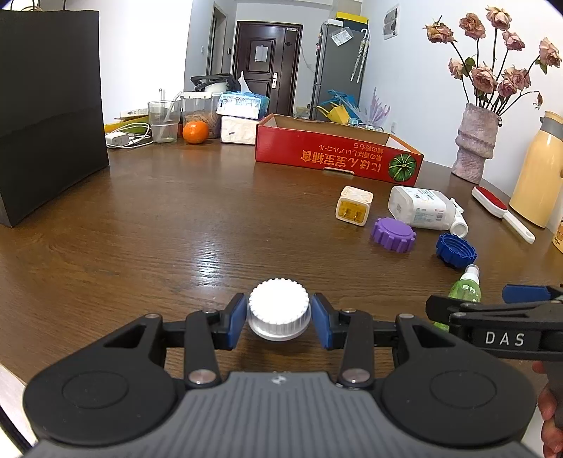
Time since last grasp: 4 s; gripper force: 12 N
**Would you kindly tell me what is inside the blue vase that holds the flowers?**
The vase is pinkish-grey, not blue; it holds pinkish flowers on dark stems.

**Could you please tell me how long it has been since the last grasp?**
4 seconds

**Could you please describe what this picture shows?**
A black gripper reaches over a wooden table towards a white ribbed cap, with small coloured objects, a red box and a vase of flowers further back.

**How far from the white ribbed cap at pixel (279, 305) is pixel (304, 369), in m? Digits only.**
0.047

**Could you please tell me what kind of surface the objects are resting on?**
They are resting on a brown tabletop with a wood-grain look.

